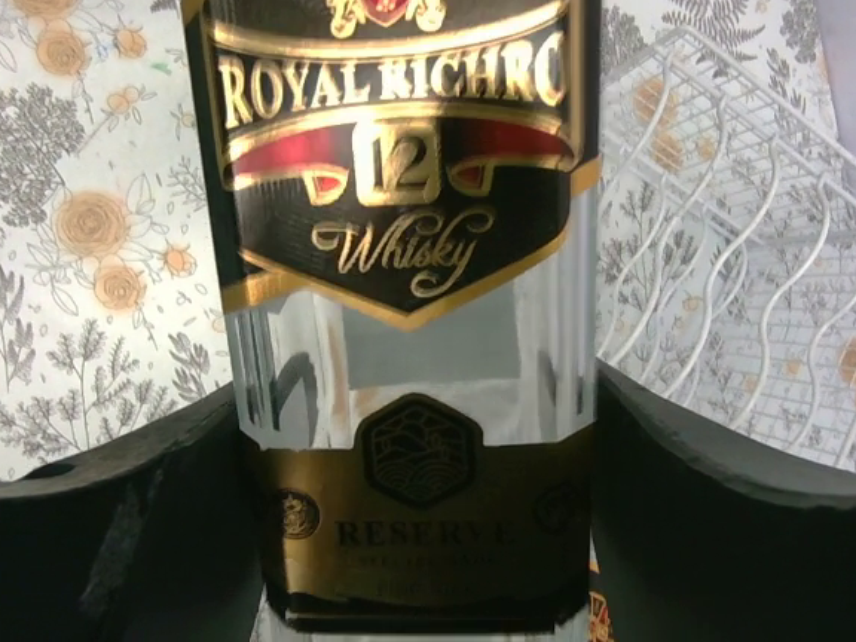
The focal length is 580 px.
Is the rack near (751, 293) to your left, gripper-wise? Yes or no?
no
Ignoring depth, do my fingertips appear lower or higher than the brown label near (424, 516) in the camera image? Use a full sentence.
In the camera image, the fingertips appear higher than the brown label near (424, 516).
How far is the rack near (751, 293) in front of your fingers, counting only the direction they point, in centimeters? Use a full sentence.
Along the gripper's pointing direction, the rack near (751, 293) lies ahead of the fingertips by 22.6 cm.
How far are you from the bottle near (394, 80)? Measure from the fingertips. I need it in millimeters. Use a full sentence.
The distance separating the bottle near (394, 80) from the fingertips is 83 mm.
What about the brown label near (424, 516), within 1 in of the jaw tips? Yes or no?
no
